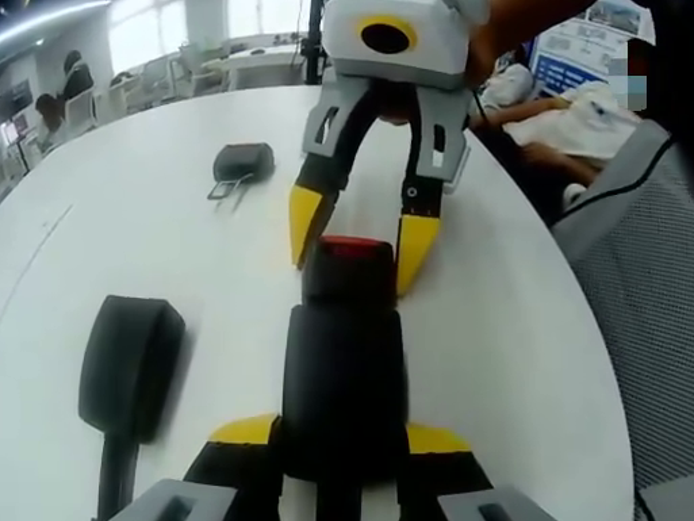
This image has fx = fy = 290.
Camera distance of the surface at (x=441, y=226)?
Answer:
222 mm.
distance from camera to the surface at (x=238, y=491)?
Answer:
53 mm.
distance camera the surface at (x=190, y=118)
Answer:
430 mm.
